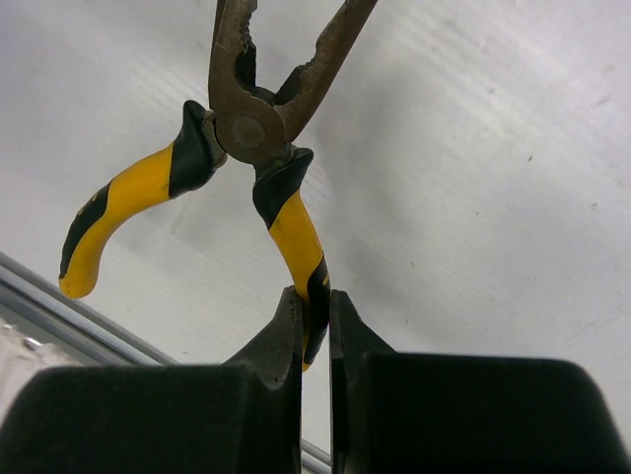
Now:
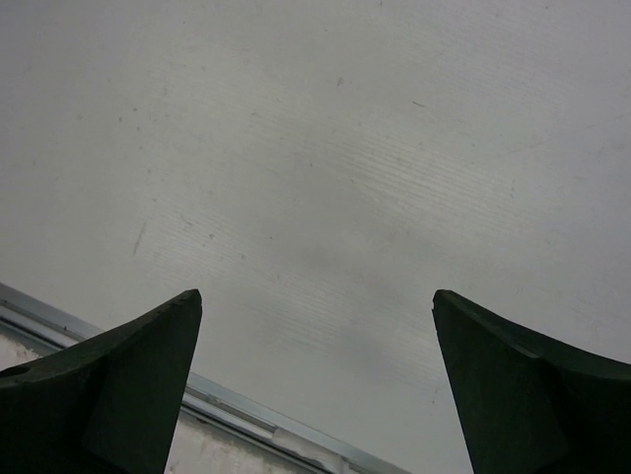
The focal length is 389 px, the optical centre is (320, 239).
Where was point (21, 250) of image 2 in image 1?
out of view
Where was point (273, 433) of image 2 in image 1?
out of view
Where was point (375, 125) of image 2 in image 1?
out of view
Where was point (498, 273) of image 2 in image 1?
out of view
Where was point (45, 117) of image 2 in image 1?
out of view
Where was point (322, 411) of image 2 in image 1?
out of view
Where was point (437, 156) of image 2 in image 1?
out of view
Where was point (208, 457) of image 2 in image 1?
out of view
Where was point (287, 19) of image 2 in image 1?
out of view
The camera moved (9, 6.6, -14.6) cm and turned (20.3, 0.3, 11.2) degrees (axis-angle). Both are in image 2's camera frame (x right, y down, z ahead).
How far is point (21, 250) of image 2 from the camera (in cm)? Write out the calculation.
In image 1: out of view, so can't triangulate
Estimated depth ≈ 33.5 cm
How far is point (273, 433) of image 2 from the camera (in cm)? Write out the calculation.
In image 1: out of view, so can't triangulate
Estimated depth ≈ 32.3 cm
